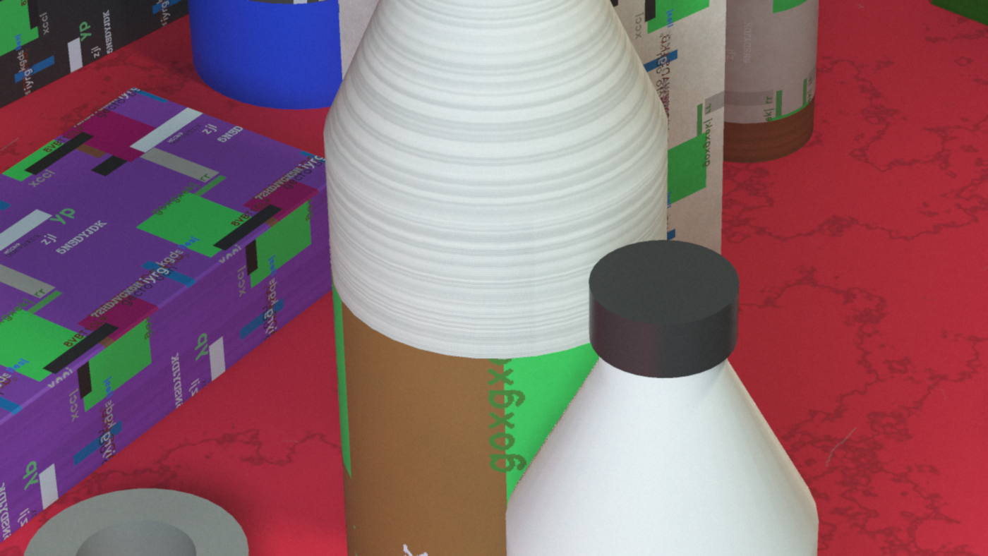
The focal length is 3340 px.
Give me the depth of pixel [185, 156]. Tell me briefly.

Estimated at 1.007 m.

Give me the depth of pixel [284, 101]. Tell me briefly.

Estimated at 1.101 m.

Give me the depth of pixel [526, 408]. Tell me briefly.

Estimated at 0.733 m.

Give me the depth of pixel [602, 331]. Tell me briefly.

Estimated at 0.662 m.

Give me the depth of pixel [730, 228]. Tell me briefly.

Estimated at 1.038 m.

